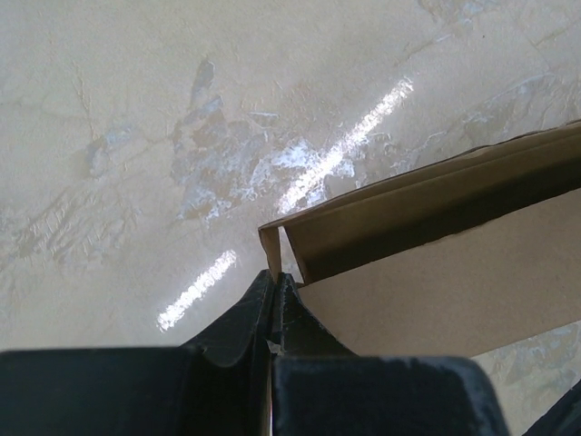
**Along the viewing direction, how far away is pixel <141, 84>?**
25.9 cm

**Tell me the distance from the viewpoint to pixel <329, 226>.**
24.7 cm

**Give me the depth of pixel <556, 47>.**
23.9 cm

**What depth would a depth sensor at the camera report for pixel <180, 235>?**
25.3 cm

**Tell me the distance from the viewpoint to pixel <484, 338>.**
23.1 cm

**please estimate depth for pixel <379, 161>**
24.5 cm

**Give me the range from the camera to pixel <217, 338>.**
8.0 cm

